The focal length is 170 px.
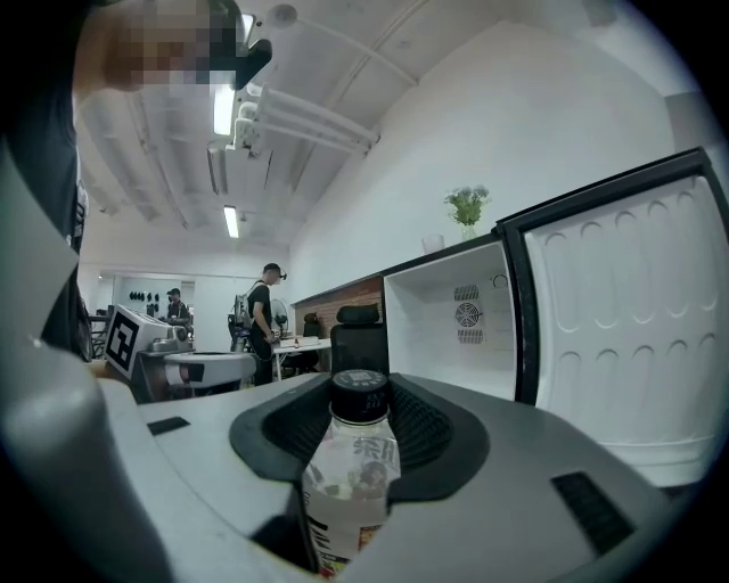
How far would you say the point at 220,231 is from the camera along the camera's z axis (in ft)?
12.807

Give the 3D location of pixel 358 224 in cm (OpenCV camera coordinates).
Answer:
(-5.9, -68.1, 174.5)

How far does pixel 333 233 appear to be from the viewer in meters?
2.276

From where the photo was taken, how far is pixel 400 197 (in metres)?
1.239

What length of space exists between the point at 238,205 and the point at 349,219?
2563mm

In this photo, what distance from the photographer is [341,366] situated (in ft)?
4.382

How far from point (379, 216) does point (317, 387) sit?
1551 millimetres

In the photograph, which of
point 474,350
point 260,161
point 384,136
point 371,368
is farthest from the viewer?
point 260,161

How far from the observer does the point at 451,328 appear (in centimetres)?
59.2

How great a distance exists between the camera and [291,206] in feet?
10.182

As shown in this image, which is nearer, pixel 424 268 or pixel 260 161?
pixel 424 268

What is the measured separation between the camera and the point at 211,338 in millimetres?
3548

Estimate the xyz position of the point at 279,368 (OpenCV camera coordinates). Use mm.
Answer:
(-945, 887, 1723)

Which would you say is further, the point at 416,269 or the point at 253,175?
the point at 253,175

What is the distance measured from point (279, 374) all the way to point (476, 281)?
2024 millimetres

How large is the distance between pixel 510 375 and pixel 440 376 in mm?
264

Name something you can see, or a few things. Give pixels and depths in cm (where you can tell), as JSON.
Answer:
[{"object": "fridge", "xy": [451, 341], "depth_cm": 58.8}, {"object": "drink", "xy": [351, 471]}]

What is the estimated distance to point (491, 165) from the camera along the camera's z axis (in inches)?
26.10
